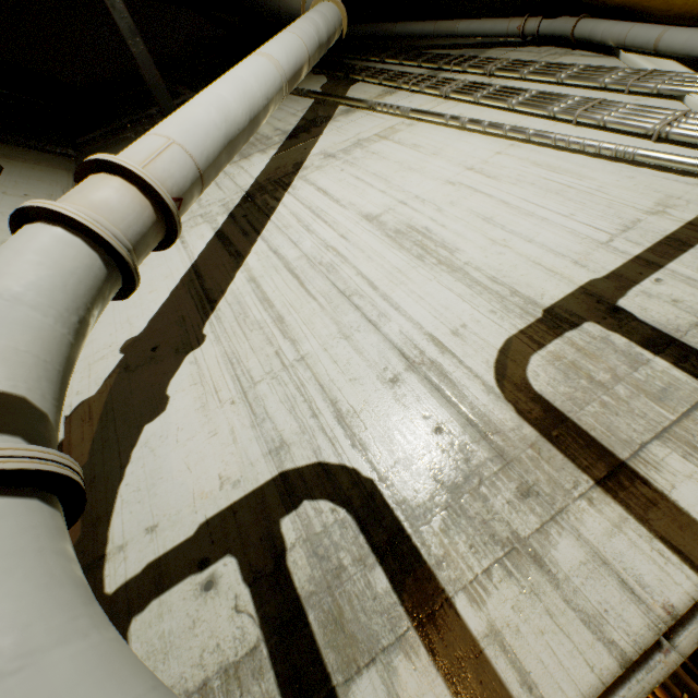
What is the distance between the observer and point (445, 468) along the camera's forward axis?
181 cm

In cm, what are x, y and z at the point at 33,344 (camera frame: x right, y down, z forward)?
(-131, -2, 145)

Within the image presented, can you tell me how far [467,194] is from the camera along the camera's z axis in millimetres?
3449

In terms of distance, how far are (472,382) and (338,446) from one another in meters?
0.89

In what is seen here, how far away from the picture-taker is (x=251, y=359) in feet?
8.58

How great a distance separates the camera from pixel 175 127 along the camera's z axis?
251 centimetres

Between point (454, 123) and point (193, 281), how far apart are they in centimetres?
376

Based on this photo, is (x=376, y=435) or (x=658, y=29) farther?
(x=658, y=29)

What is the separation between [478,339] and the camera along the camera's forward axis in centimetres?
229

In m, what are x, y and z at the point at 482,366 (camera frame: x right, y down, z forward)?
(0.82, 0.11, 2.15)

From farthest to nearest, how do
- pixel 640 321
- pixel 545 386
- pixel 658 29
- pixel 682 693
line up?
pixel 682 693, pixel 658 29, pixel 640 321, pixel 545 386

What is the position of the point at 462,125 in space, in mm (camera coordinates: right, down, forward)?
(1425, -2788, 4363)

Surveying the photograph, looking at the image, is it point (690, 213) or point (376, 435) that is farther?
point (690, 213)

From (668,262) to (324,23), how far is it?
533 centimetres

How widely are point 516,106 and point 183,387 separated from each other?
16.3 feet

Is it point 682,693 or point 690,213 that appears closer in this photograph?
point 690,213

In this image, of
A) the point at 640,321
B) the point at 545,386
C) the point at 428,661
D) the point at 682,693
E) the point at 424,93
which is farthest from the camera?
the point at 682,693

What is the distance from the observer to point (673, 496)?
1.53m

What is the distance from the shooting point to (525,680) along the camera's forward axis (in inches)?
50.1

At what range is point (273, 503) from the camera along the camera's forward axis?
1.88m

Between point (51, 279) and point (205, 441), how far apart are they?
119 centimetres

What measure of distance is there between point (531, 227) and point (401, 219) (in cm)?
115

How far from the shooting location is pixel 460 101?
200 inches
